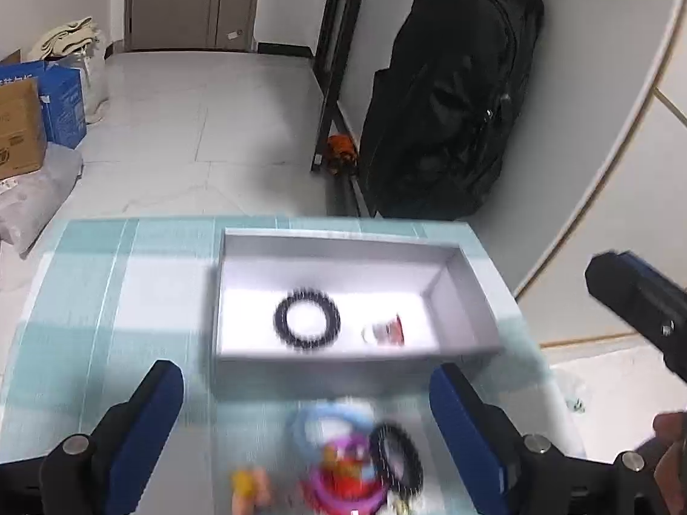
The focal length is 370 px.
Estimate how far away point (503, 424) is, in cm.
7.7
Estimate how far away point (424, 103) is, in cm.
45.5
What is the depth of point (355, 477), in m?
0.181
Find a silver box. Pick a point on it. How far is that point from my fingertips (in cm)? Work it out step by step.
Where the fingertips would meet: at (303, 371), depth ≈ 13.1 cm
Silver box: at (377, 277), depth ≈ 29.5 cm
Ahead = object depth − fingertip depth = 29.5 − 13.1 = 16.4 cm
Right of the fingertips ≈ 5.9 cm
Down from the fingertips ≈ -3.2 cm
Straight-line distance = √(ahead² + right² + down²) = √(16.4² + 5.9² + (-3.2)²) = 17.7 cm
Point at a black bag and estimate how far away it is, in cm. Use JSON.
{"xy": [448, 99], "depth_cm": 42.8}
